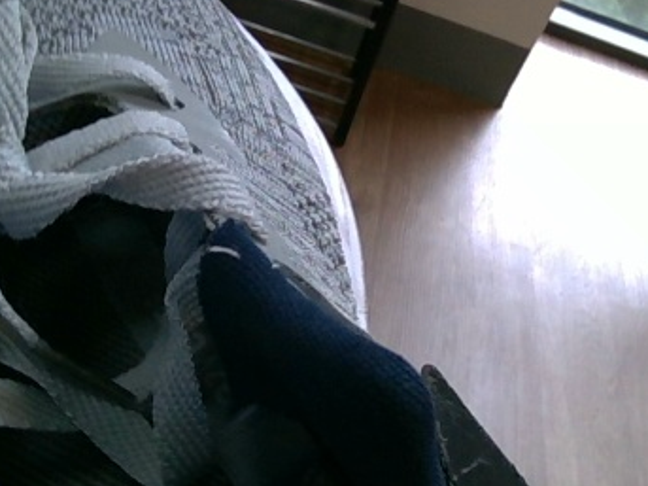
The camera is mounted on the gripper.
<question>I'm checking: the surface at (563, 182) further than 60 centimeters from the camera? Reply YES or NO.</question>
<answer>YES</answer>
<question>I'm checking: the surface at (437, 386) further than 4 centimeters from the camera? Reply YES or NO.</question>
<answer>YES</answer>
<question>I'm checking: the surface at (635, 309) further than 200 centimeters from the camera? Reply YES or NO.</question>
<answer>NO</answer>
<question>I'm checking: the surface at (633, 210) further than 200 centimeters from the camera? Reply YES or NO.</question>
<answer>NO</answer>
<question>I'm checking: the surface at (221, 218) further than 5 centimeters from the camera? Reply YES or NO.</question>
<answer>YES</answer>
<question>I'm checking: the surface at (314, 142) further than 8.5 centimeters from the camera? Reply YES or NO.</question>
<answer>YES</answer>
